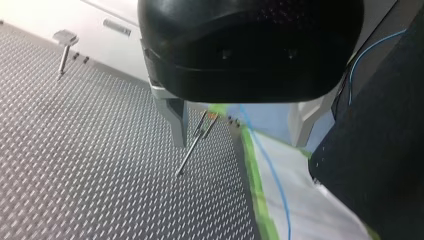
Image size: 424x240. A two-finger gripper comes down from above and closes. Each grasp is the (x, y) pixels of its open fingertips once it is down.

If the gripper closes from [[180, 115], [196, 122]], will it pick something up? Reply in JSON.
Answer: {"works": false, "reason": "finger_hits_object"}

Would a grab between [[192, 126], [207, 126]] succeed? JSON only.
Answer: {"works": true}

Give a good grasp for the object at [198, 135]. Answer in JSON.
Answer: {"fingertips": [[191, 120], [207, 127]]}

